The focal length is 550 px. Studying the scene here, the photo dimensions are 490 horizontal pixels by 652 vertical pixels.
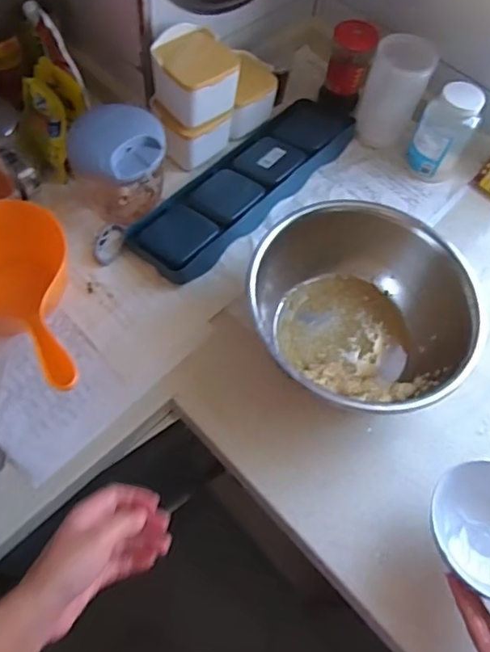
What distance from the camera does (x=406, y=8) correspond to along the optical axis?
82.2cm

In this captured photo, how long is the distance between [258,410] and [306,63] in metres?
0.636

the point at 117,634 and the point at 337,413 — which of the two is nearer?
the point at 337,413

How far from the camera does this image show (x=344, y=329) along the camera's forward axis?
70.7cm

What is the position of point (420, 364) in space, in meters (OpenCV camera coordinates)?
(0.210, 0.044, 0.681)

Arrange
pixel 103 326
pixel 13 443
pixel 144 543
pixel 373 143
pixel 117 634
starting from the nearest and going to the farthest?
1. pixel 144 543
2. pixel 13 443
3. pixel 103 326
4. pixel 373 143
5. pixel 117 634

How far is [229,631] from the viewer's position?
1244 mm

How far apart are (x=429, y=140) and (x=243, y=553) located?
0.922 meters

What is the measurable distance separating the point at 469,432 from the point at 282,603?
744mm

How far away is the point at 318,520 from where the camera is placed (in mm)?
617

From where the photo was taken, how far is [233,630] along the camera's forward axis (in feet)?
4.078

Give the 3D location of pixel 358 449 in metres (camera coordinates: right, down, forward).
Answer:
(0.130, 0.139, 0.662)

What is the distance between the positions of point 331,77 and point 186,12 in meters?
0.259

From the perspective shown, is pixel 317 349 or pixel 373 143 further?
pixel 373 143

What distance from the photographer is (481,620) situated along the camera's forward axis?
51.7 centimetres

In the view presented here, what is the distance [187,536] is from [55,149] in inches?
34.31

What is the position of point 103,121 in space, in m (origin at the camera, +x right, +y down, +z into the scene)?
(-0.181, -0.261, 0.671)

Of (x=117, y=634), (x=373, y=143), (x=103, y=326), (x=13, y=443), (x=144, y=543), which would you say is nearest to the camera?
(x=144, y=543)

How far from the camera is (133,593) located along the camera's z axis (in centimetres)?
123.4

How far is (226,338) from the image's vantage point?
2.303 feet

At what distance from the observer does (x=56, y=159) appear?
30.06 inches

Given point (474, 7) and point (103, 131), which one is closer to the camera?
point (103, 131)

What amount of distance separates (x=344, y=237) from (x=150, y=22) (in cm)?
37.6
